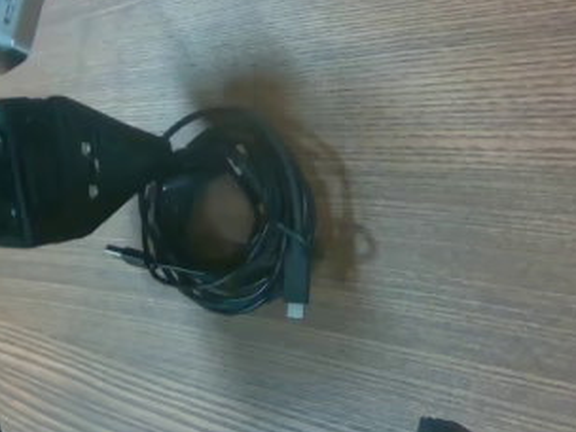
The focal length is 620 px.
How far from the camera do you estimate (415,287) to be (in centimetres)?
27.9

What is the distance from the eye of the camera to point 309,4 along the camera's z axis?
316mm

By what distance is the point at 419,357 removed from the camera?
276mm

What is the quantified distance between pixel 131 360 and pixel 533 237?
237 mm

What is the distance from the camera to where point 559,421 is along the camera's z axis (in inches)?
9.71

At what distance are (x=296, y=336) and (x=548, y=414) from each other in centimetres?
11.5

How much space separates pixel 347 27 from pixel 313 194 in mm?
82

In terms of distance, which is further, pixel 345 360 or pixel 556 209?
pixel 345 360

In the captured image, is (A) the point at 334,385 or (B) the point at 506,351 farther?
(A) the point at 334,385

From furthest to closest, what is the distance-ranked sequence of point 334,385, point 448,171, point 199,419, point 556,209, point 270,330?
point 199,419 → point 270,330 → point 334,385 → point 448,171 → point 556,209

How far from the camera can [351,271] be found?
0.295 metres

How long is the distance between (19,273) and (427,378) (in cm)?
30.3

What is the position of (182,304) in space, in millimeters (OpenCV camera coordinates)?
(-61, 50, 348)

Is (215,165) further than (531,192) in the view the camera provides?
Yes

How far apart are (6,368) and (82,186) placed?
0.791 feet

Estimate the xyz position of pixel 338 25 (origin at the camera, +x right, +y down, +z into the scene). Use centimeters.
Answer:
(2.4, -9.3, 30.7)

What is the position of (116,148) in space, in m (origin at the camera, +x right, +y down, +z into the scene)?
(-0.081, -0.032, 0.281)

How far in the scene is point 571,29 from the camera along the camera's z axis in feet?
0.830

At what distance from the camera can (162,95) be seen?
0.366m

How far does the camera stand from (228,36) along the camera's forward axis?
0.342 m

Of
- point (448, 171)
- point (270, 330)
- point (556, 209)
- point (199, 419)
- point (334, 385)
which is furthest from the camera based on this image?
point (199, 419)

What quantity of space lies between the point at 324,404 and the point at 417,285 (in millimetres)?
74

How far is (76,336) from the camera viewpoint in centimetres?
39.5
